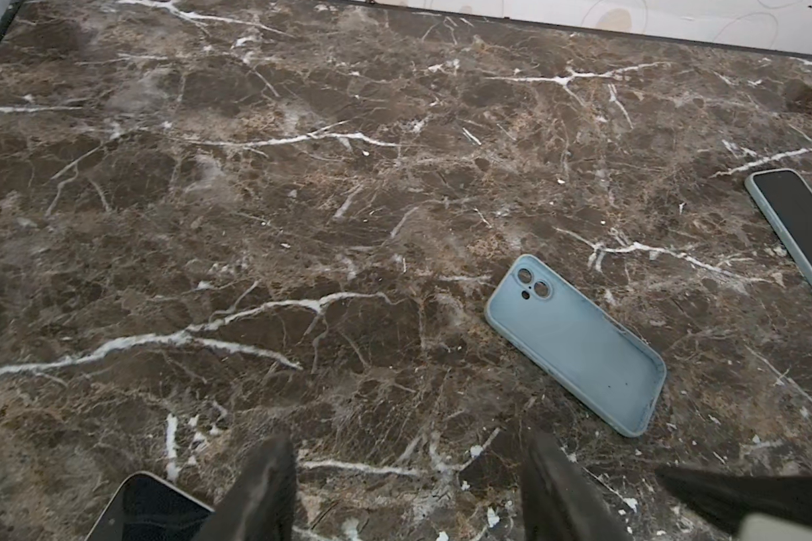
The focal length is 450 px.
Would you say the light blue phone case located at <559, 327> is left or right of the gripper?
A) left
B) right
B
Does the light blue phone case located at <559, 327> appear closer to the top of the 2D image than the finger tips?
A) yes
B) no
A
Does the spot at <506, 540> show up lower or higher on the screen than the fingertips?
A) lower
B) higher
A
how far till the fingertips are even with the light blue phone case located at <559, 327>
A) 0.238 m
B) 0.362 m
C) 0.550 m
A
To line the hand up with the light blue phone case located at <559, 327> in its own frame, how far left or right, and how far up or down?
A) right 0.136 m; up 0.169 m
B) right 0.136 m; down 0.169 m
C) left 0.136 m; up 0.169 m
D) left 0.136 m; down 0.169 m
B
